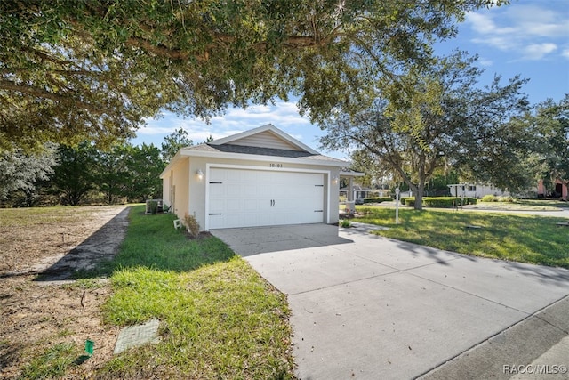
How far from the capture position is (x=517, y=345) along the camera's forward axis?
2674 mm

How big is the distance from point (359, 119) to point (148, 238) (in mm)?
14014

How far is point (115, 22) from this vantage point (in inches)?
104

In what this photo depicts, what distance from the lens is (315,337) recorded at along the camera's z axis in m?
2.79

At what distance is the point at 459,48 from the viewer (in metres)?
12.8

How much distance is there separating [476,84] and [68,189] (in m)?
30.7

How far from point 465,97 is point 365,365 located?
17.3 m

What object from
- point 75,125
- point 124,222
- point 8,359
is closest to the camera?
point 8,359

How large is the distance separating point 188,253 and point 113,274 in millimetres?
1670

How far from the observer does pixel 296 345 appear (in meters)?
2.66

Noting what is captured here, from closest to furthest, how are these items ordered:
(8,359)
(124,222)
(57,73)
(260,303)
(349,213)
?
(8,359), (260,303), (57,73), (124,222), (349,213)

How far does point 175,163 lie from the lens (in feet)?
35.2

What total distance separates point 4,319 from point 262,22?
15.8 feet

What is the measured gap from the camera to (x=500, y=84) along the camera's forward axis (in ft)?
49.2

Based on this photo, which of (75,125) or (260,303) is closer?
(260,303)

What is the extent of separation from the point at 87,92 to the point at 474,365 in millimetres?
8783

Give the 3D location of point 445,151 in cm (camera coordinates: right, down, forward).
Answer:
(938, -222, 1545)

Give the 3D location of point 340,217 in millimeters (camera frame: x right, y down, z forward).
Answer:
(2841, 1409, 13578)

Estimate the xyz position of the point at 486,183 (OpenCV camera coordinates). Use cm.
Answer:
(1246, -38, 1636)

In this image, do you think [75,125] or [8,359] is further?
[75,125]

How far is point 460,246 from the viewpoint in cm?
688

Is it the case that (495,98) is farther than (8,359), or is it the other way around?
(495,98)

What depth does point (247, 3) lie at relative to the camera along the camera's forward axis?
10.5 ft
